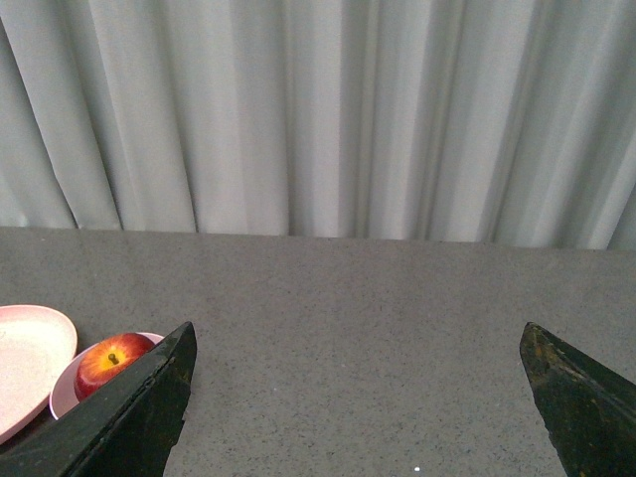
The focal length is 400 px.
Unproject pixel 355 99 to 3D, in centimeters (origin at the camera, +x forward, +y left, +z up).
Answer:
(63.4, -5.9, 23.1)

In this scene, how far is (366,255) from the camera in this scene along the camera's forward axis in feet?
2.254

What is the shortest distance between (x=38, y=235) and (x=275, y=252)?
0.461 m

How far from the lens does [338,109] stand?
24.47 inches

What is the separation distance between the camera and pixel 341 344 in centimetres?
49.8

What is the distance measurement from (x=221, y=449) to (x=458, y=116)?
0.590 meters

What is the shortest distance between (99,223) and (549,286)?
0.796m

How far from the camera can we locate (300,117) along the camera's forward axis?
65.5 cm

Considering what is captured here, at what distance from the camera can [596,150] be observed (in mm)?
659

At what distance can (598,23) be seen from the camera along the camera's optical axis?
54.9 cm

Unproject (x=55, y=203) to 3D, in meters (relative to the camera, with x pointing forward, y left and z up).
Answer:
(0.735, 0.494, 0.075)

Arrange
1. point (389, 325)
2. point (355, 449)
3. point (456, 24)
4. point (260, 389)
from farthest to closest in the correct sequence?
point (456, 24) > point (389, 325) > point (260, 389) > point (355, 449)

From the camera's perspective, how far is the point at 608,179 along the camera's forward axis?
663 millimetres

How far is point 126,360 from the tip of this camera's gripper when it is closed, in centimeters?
35.1

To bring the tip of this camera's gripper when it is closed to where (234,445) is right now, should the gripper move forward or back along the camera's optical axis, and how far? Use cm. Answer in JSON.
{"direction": "forward", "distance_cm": 28.1}

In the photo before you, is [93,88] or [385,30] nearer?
[385,30]

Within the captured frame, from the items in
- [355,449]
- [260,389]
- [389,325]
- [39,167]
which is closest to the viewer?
[355,449]

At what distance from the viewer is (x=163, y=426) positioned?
0.082 m

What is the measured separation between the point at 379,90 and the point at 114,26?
0.399 meters

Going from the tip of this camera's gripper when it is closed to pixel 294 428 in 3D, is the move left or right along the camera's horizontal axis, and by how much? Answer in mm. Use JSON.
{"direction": "left", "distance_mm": 32}

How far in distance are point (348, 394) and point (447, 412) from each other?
4.16 inches

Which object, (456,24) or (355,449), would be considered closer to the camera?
(355,449)

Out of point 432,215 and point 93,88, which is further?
point 432,215

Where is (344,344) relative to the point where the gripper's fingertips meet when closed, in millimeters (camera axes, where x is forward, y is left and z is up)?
(398, -24, -105)

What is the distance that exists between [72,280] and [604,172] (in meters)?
0.896

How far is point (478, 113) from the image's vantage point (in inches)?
24.88

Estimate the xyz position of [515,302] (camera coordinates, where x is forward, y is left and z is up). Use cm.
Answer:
(57.5, -28.7, -8.7)
